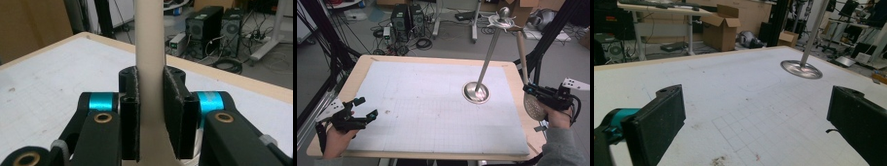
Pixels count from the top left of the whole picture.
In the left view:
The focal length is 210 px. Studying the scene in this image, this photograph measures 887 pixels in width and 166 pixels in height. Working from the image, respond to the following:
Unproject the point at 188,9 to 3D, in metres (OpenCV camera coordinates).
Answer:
(0.597, -1.070, 3.080)

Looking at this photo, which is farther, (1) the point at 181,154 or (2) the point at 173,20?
(2) the point at 173,20

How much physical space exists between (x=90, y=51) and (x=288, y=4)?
166.3cm

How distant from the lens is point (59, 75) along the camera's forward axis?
594mm

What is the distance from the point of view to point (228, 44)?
177.6 centimetres

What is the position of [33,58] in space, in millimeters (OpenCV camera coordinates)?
(-404, -87, 721)

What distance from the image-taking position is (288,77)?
1.533 metres

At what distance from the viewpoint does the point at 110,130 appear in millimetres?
63

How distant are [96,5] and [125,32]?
43.86 inches

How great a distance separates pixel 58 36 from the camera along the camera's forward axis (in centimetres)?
203.3

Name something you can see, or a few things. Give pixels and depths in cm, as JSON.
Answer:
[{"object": "beige skimmer", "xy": [149, 33], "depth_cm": 10.7}]

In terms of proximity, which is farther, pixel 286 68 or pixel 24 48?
pixel 24 48

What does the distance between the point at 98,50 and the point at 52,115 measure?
0.329 metres

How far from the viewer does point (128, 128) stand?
0.259 ft

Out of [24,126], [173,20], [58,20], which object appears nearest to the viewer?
[24,126]

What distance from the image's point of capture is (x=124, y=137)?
8.0 centimetres

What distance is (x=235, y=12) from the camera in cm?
178.0

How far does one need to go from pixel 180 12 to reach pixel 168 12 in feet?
0.587
